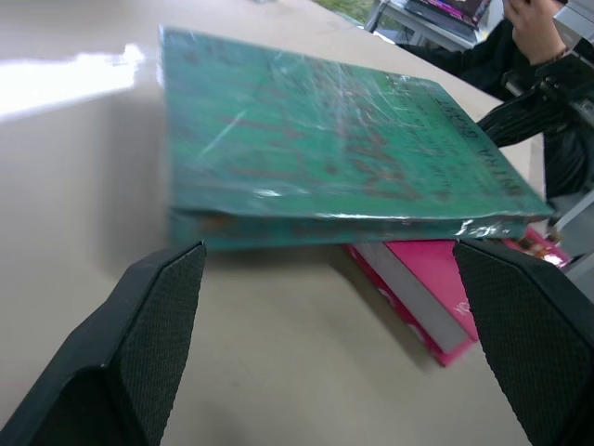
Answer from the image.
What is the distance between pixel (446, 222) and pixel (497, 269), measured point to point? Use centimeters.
Pixel (497, 269) lies at a distance from pixel (446, 222) of about 11.4 cm.
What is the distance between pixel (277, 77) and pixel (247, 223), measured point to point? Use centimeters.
Pixel (247, 223) lies at a distance from pixel (277, 77) of about 12.9 cm.
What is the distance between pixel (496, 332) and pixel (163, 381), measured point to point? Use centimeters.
Pixel (163, 381) lies at a distance from pixel (496, 332) of about 7.3 cm.
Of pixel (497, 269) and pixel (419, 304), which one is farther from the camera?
Checking pixel (419, 304) against pixel (497, 269), the farther from the camera turns out to be pixel (419, 304).
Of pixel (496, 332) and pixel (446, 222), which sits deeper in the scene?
Of pixel (496, 332) and pixel (446, 222), the more remote from the camera is pixel (446, 222).
